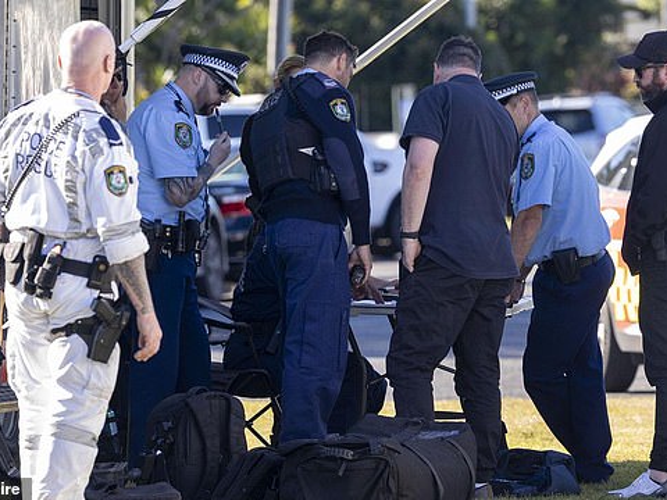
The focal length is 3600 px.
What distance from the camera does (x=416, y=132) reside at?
1435 cm

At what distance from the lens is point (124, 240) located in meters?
10.9

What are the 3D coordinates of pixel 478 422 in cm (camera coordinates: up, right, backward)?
(-71, 60, -1480)

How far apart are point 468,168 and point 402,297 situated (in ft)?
1.94

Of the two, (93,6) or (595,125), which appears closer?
(93,6)

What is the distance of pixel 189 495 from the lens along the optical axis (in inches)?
541

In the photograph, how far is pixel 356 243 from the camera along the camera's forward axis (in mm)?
14469

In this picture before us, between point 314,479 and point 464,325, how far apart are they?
2.07 m

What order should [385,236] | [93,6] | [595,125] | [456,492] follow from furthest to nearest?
[595,125]
[385,236]
[93,6]
[456,492]

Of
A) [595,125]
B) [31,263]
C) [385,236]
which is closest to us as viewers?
[31,263]

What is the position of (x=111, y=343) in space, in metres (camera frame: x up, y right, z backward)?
(-0.29, -0.68, -11.07)

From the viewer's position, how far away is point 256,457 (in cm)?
1347

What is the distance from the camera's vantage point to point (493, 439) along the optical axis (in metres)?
14.8

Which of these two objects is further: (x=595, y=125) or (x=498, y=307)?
(x=595, y=125)

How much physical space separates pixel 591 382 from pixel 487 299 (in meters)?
1.32

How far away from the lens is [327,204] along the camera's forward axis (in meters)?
14.5

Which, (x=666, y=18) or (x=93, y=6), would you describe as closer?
(x=93, y=6)

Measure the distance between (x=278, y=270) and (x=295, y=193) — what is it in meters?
0.38

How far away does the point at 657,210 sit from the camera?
1472 centimetres

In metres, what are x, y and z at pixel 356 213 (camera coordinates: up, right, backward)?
(0.15, 0.09, -14.44)

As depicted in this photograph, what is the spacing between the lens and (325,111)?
14.5 m

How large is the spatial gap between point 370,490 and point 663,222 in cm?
254

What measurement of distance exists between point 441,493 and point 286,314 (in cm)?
170
